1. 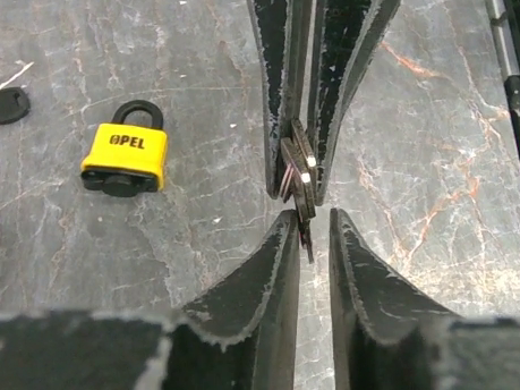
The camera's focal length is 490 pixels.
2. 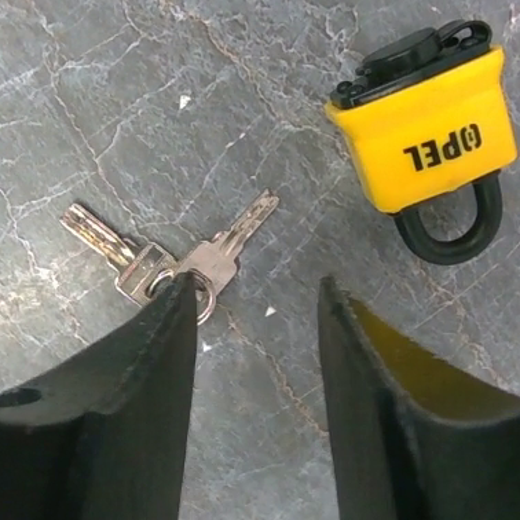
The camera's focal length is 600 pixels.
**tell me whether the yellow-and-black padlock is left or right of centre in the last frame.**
right

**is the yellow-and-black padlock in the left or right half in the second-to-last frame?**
left

